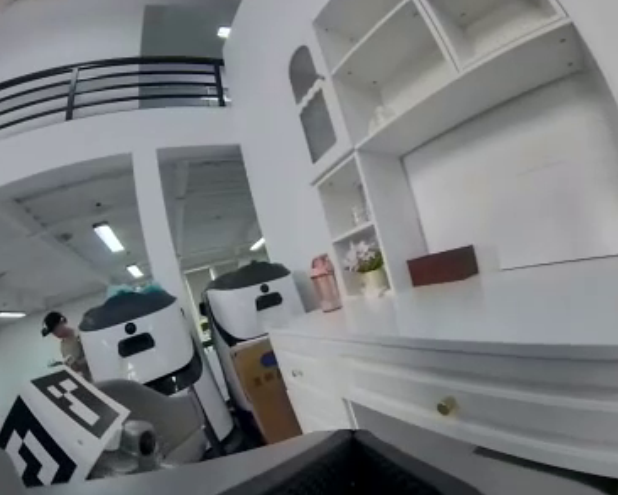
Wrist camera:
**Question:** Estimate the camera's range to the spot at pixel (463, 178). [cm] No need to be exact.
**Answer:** 77

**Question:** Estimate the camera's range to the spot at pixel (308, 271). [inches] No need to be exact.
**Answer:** 68

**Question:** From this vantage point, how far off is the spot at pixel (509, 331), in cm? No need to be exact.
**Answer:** 22

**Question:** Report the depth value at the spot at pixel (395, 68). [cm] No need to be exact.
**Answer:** 88

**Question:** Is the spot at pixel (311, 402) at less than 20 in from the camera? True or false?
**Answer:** false

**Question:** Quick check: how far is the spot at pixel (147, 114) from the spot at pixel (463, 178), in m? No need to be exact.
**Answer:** 2.57

